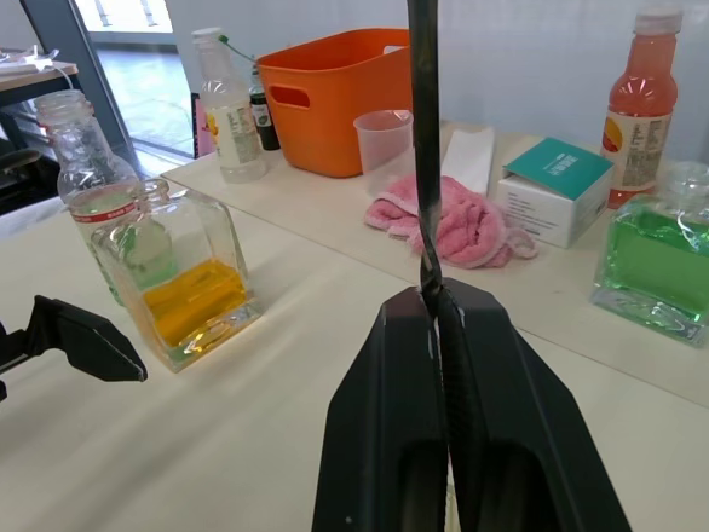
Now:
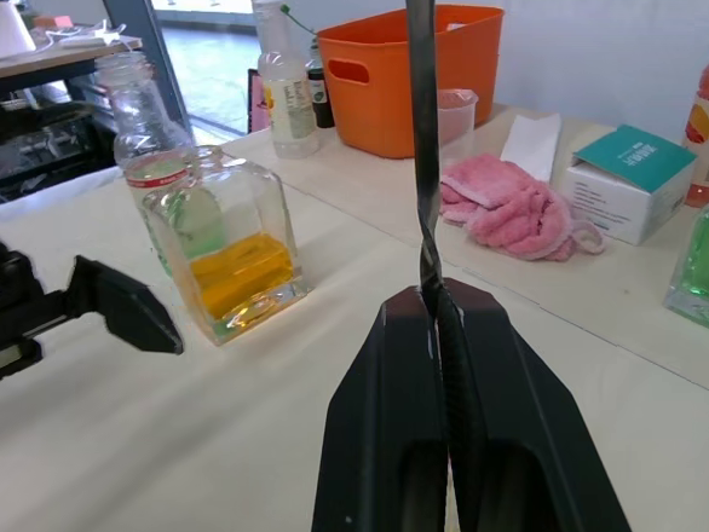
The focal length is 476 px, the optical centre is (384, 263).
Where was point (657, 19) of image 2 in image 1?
[575, 38]
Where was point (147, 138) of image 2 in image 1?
[91, 174]
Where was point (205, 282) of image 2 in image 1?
[159, 311]
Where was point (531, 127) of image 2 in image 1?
[468, 141]
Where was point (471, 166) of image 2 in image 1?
[411, 182]
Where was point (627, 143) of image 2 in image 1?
[551, 154]
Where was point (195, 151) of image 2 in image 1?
[141, 185]
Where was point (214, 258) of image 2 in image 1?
[167, 287]
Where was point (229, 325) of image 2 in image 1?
[186, 351]
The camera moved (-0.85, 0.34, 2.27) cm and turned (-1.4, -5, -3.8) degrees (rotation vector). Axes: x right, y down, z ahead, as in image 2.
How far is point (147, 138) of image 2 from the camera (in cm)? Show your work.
Match in image 1: (91, 174)
Lens distortion: small
With the camera's turn undone = (91, 174) rotated by (1.4, 5, 3.8) degrees = (151, 149)
Parallax in y = 149 - 138 = 11 px
Pixels from centre = 149 - 263 = -114 px
Depth = (focal length * move down - pixels from centre * move ahead) / parallax = (476 * 0.34 - (-114) * 2.27) / 11 = (161.84 - (-258.78)) / 11 = 420.62 / 11 = 38.2 cm
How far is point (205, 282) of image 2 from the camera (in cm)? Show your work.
Match in image 1: (159, 311)
Lens distortion: small
With the camera's turn undone = (159, 311) rotated by (1.4, 5, 3.8) degrees = (206, 285)
Parallax in y = 285 - 282 = 3 px, too small to triangulate
Depth by eye: about 35.1 cm
